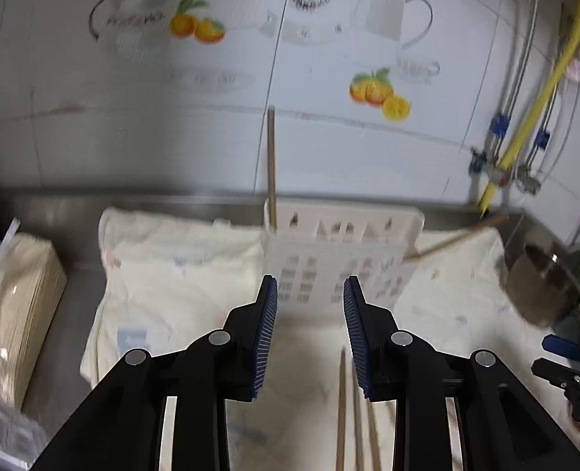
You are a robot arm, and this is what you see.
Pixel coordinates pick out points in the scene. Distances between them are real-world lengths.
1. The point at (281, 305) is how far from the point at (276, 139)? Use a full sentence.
A string stretched from the point at (276, 139) to the point at (281, 305) would measure 20.2 cm.
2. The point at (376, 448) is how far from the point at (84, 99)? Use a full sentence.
A string stretched from the point at (84, 99) to the point at (376, 448) would measure 51.1 cm.
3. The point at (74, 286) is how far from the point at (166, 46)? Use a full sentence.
A string stretched from the point at (166, 46) to the point at (74, 286) would measure 34.4 cm.
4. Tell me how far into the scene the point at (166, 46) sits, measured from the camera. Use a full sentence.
Seen from the camera, the point at (166, 46) lies at a depth of 23.9 cm.
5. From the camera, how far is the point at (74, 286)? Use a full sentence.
In camera coordinates, the point at (74, 286) has a depth of 32.1 cm.
